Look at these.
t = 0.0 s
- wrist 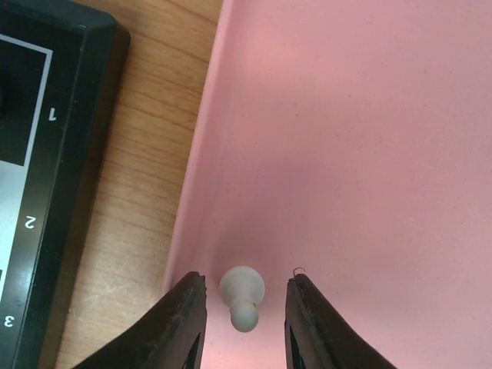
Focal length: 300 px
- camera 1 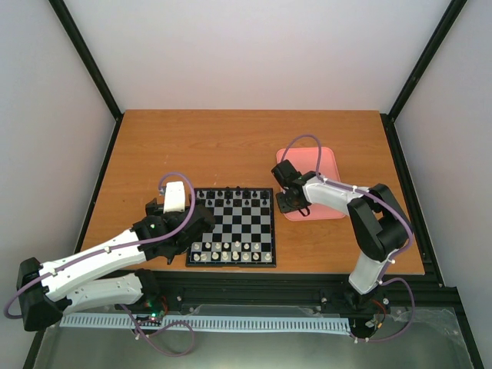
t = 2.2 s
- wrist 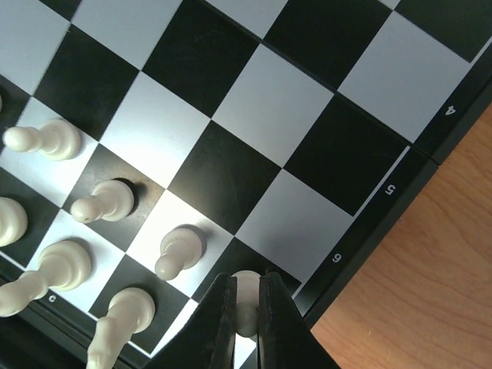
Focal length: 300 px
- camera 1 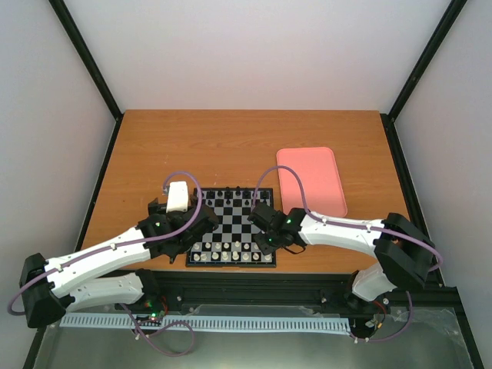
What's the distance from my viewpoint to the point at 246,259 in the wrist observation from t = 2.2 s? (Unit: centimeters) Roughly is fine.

approximately 12 cm

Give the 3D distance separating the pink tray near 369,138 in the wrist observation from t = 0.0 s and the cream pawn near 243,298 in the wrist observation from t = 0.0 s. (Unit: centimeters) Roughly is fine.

approximately 7 cm

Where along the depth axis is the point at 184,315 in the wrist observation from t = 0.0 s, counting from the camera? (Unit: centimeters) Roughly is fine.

approximately 6 cm

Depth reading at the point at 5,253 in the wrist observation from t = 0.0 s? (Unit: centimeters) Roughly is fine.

approximately 9 cm

